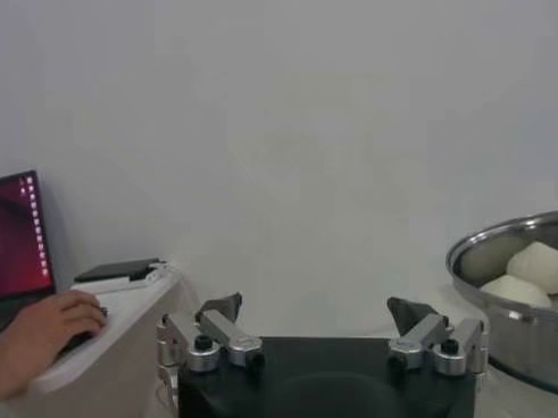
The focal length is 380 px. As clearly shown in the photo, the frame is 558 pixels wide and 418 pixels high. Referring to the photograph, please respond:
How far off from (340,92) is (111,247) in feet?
1.78

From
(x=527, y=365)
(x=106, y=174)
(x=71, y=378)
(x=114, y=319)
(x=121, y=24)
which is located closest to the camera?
(x=527, y=365)

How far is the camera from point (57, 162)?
772 millimetres

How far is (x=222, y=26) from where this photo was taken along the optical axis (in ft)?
2.19

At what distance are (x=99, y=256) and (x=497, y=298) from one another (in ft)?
2.40

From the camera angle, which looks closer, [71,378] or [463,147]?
[71,378]

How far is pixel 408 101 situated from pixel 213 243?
0.45m

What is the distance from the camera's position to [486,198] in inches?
25.04

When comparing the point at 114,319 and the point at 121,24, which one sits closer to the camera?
the point at 114,319

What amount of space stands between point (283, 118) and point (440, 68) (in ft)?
0.92

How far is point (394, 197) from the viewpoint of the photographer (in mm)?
665

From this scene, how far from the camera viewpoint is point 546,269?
0.42m

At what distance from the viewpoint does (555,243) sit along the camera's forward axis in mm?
466

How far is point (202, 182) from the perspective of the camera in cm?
72.2

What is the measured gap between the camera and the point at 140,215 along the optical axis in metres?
0.76

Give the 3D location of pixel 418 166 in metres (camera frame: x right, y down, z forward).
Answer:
(0.248, -0.075, 0.648)

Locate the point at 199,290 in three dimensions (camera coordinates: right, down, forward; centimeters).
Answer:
(-15.7, 16.2, 75.5)

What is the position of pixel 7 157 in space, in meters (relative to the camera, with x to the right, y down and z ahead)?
(-0.553, -0.105, 0.792)

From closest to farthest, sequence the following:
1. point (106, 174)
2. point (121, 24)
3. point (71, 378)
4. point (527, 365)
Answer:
1. point (527, 365)
2. point (71, 378)
3. point (121, 24)
4. point (106, 174)

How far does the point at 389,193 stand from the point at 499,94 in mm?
244

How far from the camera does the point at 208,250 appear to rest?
0.74m

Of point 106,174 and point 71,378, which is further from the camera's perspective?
point 106,174

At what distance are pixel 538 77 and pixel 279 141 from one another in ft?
1.46
